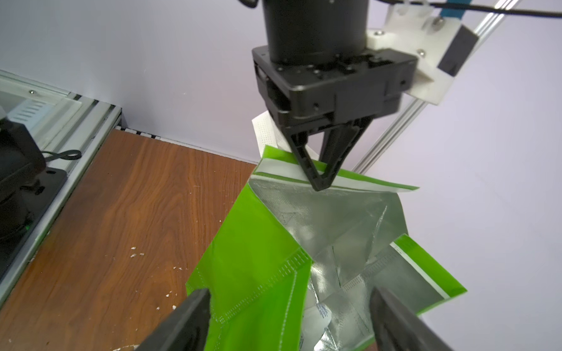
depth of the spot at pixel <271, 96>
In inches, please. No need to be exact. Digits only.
5

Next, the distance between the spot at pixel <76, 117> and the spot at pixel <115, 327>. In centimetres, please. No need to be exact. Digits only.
41

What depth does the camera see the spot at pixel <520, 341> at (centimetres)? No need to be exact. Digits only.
38

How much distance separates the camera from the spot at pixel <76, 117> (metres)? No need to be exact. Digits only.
0.45

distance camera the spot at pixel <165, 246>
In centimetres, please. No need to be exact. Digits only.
36

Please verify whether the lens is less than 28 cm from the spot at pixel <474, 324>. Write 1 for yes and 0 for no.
0

